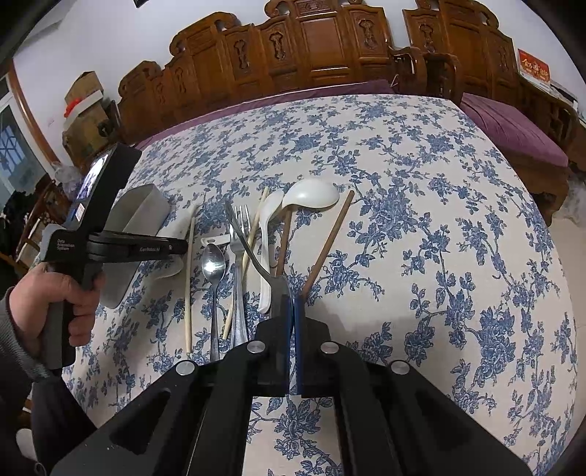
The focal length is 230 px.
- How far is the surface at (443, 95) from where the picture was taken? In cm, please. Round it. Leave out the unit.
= 51
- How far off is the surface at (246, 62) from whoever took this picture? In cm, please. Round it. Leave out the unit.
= 94
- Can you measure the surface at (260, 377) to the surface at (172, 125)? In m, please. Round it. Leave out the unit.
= 1.78
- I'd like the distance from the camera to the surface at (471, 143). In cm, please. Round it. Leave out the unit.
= 27
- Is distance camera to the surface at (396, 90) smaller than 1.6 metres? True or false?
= true
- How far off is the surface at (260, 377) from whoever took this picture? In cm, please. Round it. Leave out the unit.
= 7
